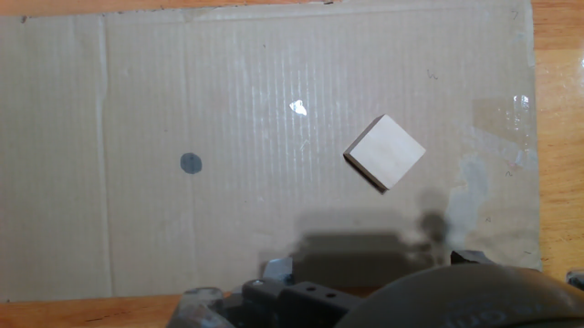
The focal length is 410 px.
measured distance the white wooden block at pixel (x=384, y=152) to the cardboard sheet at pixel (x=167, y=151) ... 217mm.
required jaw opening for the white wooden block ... 51mm.
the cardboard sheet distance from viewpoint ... 421mm.
